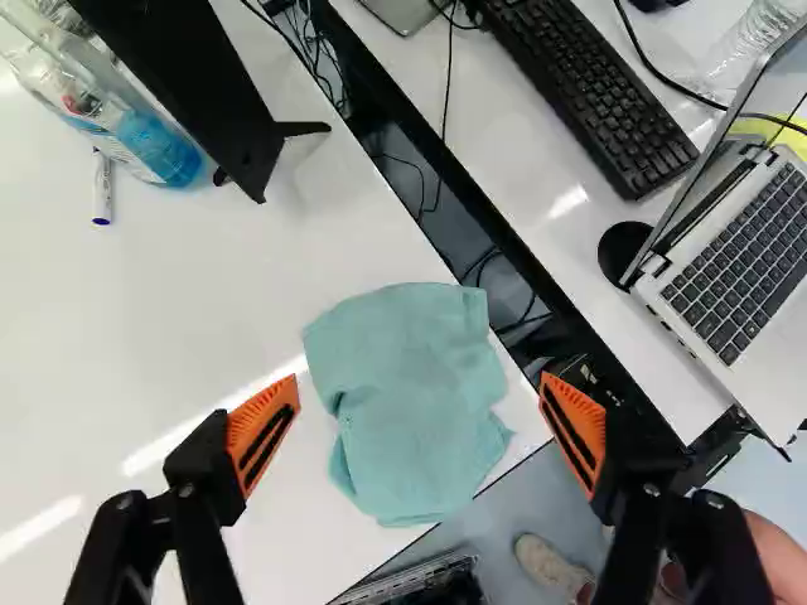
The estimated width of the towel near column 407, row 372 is 17.0 centimeters.
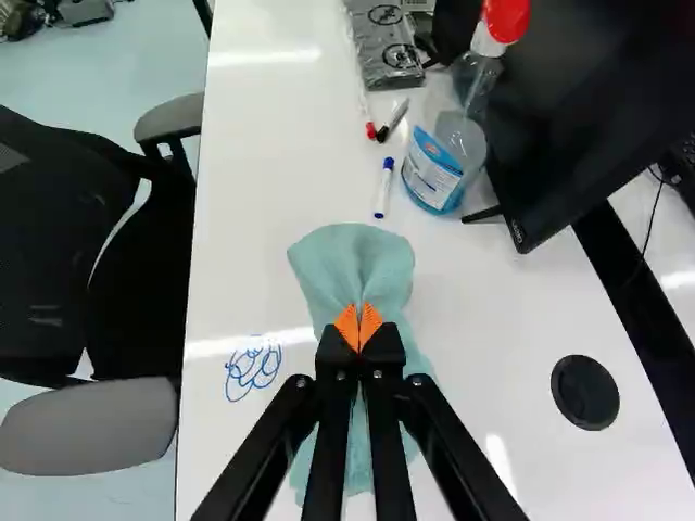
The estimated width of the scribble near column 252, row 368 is 5.3 centimeters.
